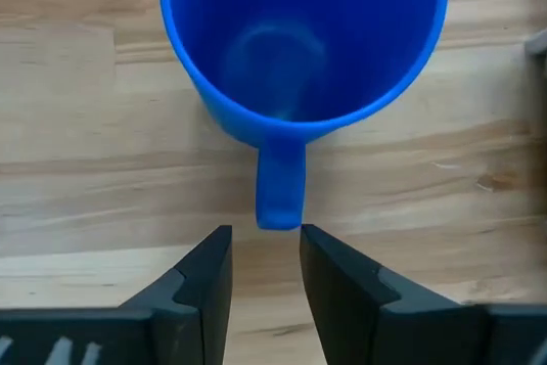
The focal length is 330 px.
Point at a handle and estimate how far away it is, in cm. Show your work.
Position in the image: (280, 165)
Endpoints: (257, 184), (304, 187)
Size in the image = √((304 - 257)² + (187 - 184)²) = 47 px
True size ≈ 1.7 cm
Depth = focal length × true size / size in the image = 330 × 1.7 / 47 = 11.9 cm
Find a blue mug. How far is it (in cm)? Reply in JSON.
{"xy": [299, 62], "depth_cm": 18.9}
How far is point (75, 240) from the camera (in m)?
0.19
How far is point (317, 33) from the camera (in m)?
0.18
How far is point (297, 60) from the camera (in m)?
0.19
